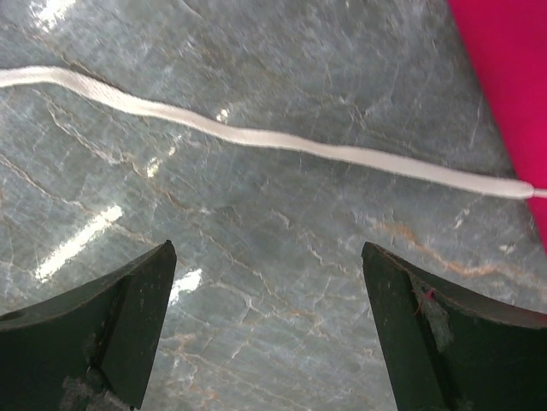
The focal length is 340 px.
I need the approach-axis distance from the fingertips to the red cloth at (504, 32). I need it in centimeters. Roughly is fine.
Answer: Still 5 centimeters.
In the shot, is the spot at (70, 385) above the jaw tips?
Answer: Nope.
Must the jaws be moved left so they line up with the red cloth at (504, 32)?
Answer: nope
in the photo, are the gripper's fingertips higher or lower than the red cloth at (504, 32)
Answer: In the photo, the gripper's fingertips appear lower than the red cloth at (504, 32).
